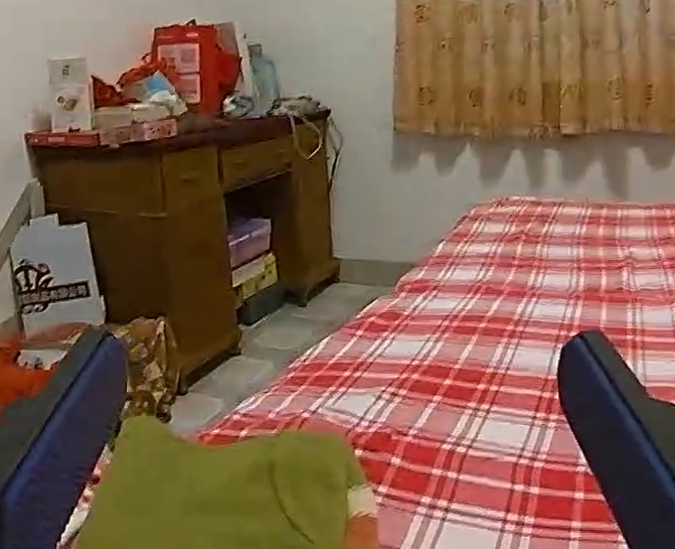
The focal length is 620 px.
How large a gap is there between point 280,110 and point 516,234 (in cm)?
138.0

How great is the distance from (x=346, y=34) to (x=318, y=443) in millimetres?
2304

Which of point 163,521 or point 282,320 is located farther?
point 282,320

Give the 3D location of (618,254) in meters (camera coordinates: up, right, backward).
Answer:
(0.023, 0.531, -1.091)

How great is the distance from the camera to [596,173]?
226.7 cm

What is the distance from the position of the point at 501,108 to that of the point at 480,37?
290 millimetres

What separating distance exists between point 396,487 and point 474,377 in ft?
0.72

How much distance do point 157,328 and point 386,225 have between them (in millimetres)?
1271

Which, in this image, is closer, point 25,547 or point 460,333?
point 25,547

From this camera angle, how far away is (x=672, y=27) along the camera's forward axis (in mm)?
1920

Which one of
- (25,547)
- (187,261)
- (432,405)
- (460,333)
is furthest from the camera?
(187,261)

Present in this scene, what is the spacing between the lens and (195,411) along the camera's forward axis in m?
1.76

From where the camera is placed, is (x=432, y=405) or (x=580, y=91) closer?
(x=432, y=405)

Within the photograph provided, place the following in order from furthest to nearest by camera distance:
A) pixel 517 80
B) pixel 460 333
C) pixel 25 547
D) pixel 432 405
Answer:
pixel 517 80
pixel 460 333
pixel 432 405
pixel 25 547

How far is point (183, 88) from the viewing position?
7.513 feet

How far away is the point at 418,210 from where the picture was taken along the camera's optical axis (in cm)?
261.8

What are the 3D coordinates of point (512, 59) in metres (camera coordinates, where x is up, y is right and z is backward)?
(0.809, 0.681, -2.211)

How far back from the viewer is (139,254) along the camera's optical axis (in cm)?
181.8

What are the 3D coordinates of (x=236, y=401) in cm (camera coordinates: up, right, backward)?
(-38.9, -30.1, -183.5)

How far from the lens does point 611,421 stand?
0.11 meters

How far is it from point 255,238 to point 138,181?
626 millimetres

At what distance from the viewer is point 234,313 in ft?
6.86

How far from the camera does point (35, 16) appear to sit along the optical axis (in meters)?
1.79
